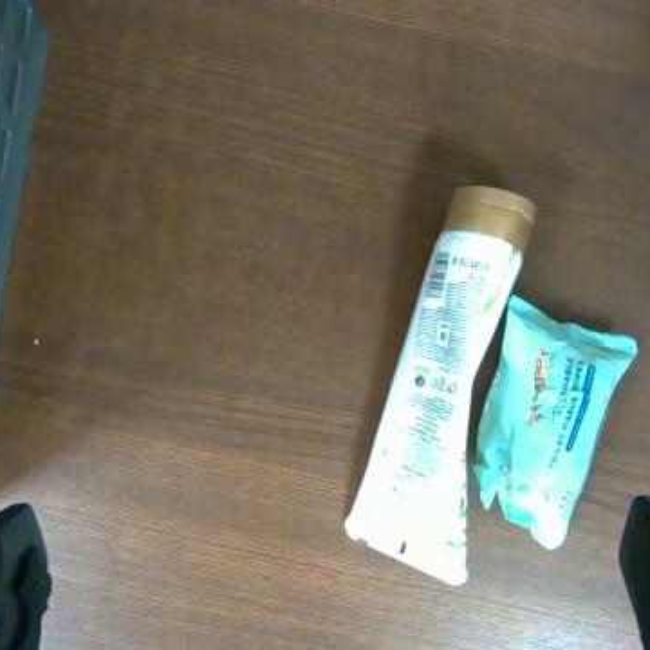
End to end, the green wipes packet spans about 11.6 centimeters.
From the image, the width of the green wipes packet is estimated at 6.3 centimeters.
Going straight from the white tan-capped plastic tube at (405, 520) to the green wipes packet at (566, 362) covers 12.5 centimeters.
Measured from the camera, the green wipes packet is 32.0 centimeters away.
